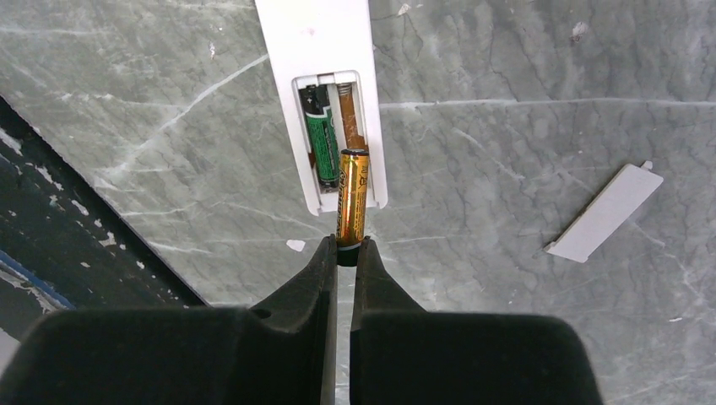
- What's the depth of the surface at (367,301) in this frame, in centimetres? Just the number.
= 8.3
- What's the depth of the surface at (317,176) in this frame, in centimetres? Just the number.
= 15.3
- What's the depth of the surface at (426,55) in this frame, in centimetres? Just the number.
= 14.3
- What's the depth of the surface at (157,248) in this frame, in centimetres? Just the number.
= 19.7
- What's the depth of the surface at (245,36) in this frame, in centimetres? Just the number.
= 13.7
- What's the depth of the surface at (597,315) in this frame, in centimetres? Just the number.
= 24.5
